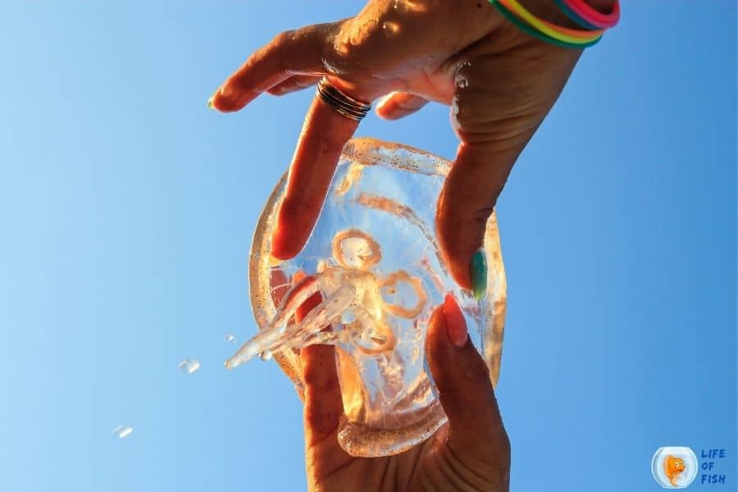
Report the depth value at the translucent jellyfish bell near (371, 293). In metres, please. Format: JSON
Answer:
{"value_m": 0.347}
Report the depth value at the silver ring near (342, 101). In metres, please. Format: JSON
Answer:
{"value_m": 0.302}
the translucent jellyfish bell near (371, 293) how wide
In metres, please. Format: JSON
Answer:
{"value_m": 0.108}
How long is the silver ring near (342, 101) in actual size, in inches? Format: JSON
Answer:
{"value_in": 0.8}
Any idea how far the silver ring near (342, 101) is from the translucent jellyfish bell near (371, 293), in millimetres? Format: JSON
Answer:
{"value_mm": 88}
